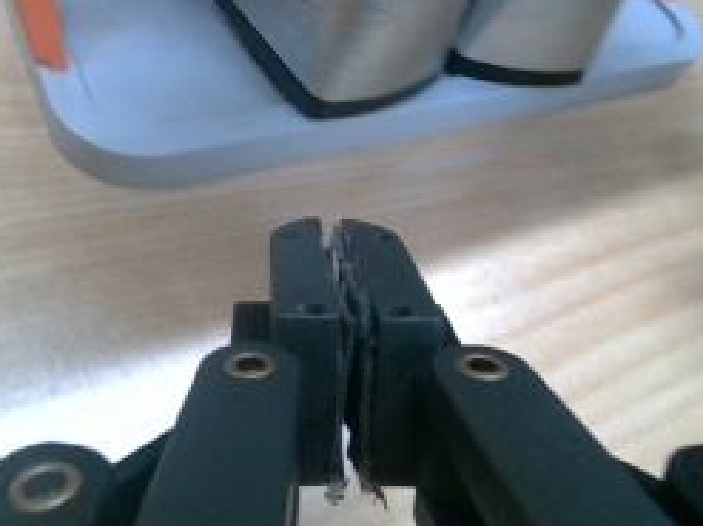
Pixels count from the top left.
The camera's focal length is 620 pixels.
> From the camera, how far is the point at <143, 149>? Use a full sentence.
The range from the camera to the point at <143, 149> is 14.0 cm.
> is the point at <564, 214> further away than 30 cm from cam
No.
> Could you check if the point at <619, 21> is closer to the camera than 40 cm?
Yes.
> Range to the point at <115, 220>? Use a full sentence.
The point at <115, 220> sits 14.0 cm from the camera.
